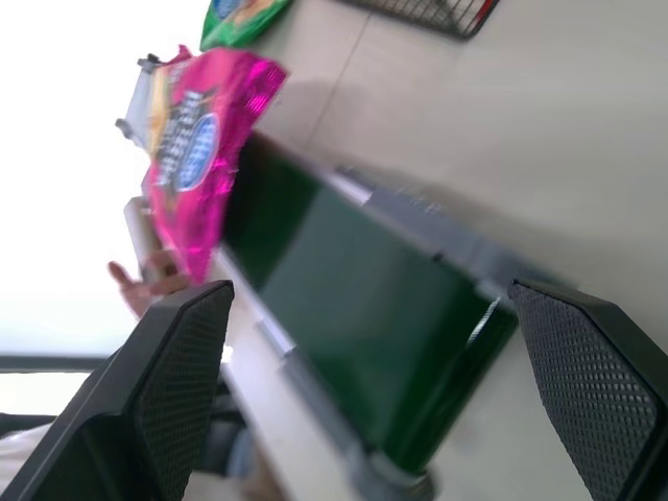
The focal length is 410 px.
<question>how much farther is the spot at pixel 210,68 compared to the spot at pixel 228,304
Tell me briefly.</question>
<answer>The spot at pixel 210,68 sits 183 millimetres further back.</answer>
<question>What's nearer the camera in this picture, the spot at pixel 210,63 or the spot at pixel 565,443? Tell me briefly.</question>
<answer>Closer: the spot at pixel 565,443</answer>
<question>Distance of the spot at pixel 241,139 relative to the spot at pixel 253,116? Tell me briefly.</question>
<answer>Estimated: 16 millimetres.</answer>
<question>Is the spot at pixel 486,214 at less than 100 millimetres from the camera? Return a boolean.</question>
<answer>False</answer>
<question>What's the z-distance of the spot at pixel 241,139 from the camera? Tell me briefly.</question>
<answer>That's 261 millimetres.</answer>
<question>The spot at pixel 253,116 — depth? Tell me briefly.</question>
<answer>The depth is 260 millimetres.</answer>
